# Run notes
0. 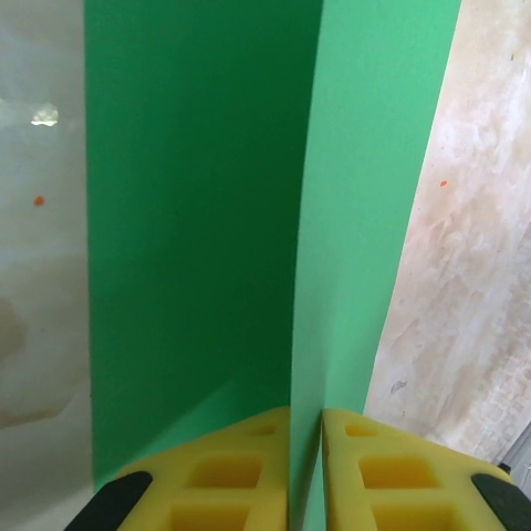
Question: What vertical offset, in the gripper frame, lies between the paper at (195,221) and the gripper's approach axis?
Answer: About 1.7 inches up.

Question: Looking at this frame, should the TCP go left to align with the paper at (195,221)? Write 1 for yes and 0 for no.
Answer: 1

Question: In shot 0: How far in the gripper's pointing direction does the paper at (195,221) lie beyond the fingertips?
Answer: Roughly 0.4 inches.

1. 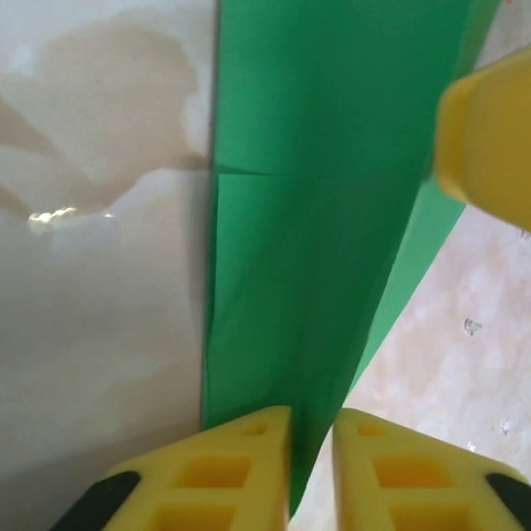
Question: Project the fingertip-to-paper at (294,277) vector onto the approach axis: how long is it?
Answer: Approx. 0.5 inches.

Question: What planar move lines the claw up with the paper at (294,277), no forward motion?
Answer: That's 0.2 inches left and 1.2 inches up.

